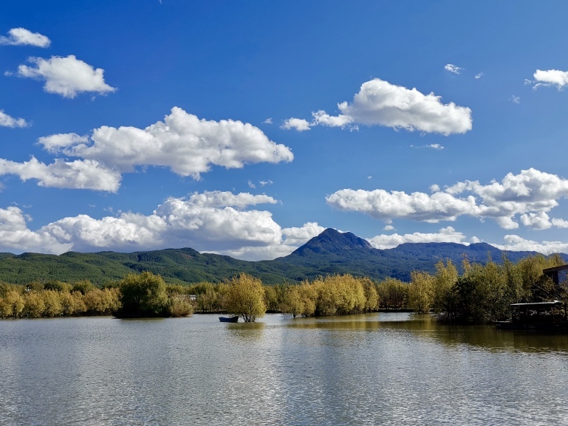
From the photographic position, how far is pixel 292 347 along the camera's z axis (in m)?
40.1

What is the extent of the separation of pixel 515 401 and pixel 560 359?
13.6 m

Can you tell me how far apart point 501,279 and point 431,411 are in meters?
58.0

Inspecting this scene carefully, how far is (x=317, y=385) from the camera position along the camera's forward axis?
2217cm

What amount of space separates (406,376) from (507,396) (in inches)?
230

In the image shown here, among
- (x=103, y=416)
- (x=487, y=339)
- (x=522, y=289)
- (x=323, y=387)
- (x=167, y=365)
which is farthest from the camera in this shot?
(x=522, y=289)

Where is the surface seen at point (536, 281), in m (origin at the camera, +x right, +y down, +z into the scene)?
(36.45, 9.97, 74.72)

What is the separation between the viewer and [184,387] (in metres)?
22.3

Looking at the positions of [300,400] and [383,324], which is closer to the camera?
[300,400]

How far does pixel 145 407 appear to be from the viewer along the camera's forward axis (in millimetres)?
18253

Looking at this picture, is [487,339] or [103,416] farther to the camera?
[487,339]

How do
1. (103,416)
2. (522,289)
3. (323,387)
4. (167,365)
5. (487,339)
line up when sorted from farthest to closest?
(522,289)
(487,339)
(167,365)
(323,387)
(103,416)

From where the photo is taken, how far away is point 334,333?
55.0 meters

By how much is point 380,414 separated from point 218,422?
5252 millimetres

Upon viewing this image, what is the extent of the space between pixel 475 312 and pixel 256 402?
60046 mm

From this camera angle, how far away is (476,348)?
121 ft

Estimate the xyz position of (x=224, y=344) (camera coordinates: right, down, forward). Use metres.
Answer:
(-5.22, 11.60, 44.68)

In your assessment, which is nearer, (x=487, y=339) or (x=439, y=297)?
(x=487, y=339)

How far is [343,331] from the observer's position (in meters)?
56.9

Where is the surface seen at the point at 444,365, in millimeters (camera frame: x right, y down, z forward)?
(8615, 8248, 27650)

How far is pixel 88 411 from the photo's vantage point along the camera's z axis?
58.2 feet

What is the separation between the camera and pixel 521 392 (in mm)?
19628

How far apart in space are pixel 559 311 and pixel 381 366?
39668mm
